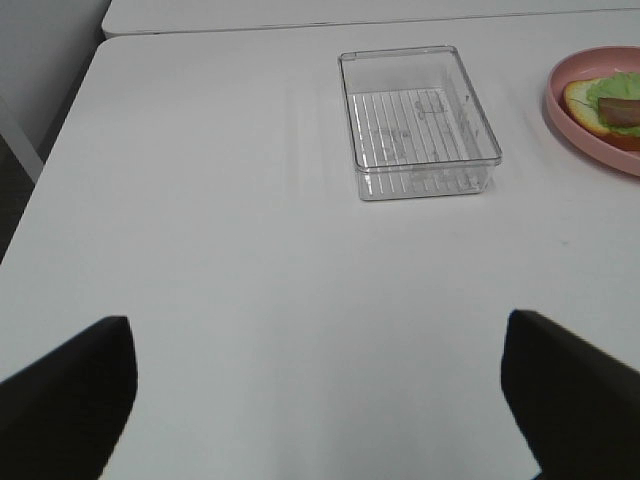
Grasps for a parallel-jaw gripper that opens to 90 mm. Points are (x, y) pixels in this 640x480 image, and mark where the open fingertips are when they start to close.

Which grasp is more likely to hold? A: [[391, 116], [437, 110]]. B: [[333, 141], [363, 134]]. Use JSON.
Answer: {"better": "B", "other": "misses"}

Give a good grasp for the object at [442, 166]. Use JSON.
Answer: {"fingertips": [[442, 118], [489, 112]]}

